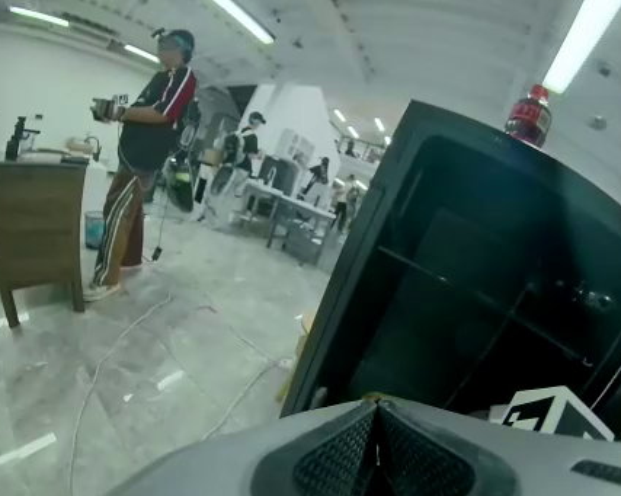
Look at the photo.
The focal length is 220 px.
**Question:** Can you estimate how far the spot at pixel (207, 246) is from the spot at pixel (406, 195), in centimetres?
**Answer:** Estimated: 265.1 cm.

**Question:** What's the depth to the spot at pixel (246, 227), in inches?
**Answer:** Maybe 145.9 in.

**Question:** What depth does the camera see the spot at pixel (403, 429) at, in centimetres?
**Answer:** That's 6.3 cm.

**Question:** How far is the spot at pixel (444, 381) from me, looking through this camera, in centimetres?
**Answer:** Roughly 43.2 cm.

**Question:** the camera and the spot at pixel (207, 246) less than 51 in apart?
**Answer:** no

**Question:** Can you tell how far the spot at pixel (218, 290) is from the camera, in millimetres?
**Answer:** Maybe 1757 mm.

